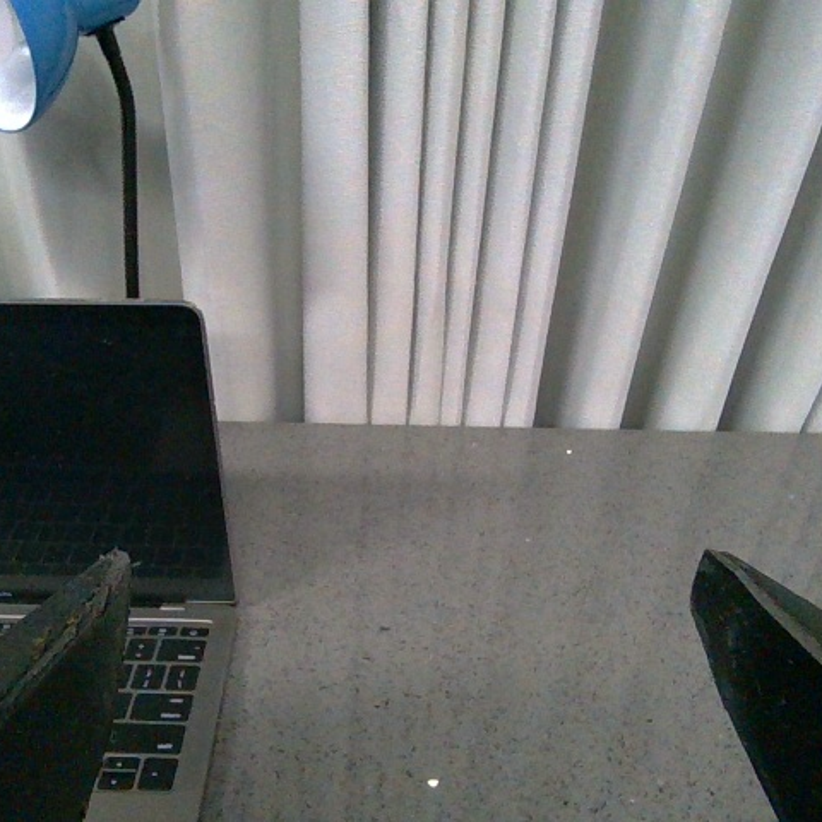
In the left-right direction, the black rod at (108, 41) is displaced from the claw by 6 in to the left.
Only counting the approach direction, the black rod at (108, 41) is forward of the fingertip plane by 16 in.
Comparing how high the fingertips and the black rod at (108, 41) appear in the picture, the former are lower.
